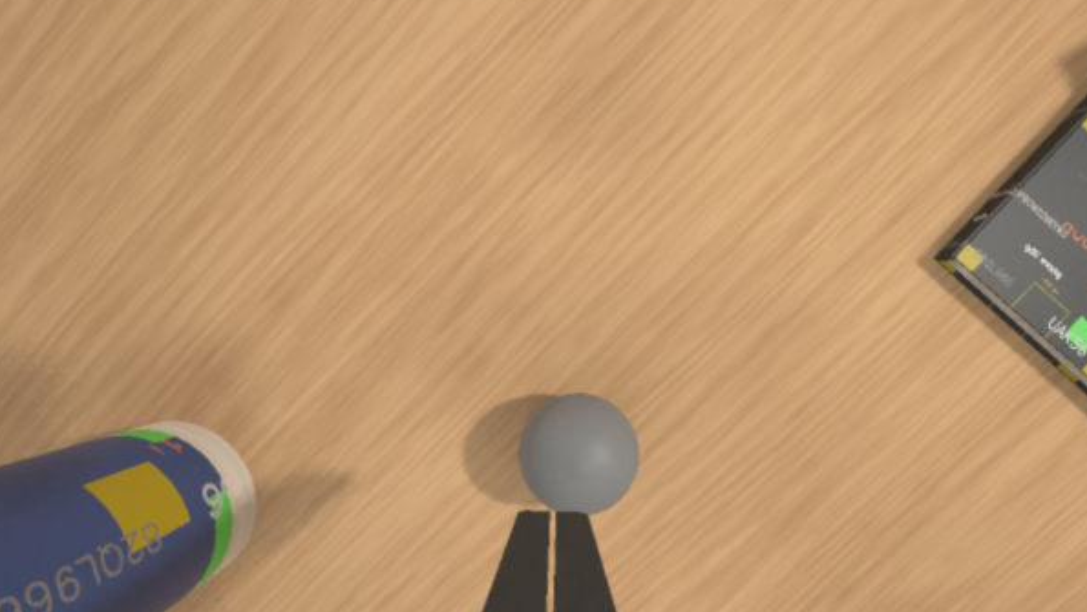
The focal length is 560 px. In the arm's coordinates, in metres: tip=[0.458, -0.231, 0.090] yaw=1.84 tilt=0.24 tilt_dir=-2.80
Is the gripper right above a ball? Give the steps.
Ball: pixel (578, 453)
Spot straight below the gripper: (558, 448)
Error right in the image: about 0.006 m
Error up in the image: about -0.001 m
Image right, in the arm's axes = (cos(yaw), sin(yaw)) = (cos(1.84), sin(1.84)) = (-0.266, 0.964)
Image up, in the arm's axes = (-sin(yaw), cos(yaw)) = (-0.964, -0.266)
Move = error right * image right + error up * image up = 0.006 * (-0.266, 0.964) + (-0.001) * (-0.964, -0.266) = (-0.001, 0.006) m
Target = tip + move = (0.458, -0.231) + (-0.001, 0.006) = (0.457, -0.225) m
Distance to move = sqrt((-0.001)^2 + 0.006^2) = 0.006 m
Lined up (within 0.02 m)? 0.006 < 0.02, so yes
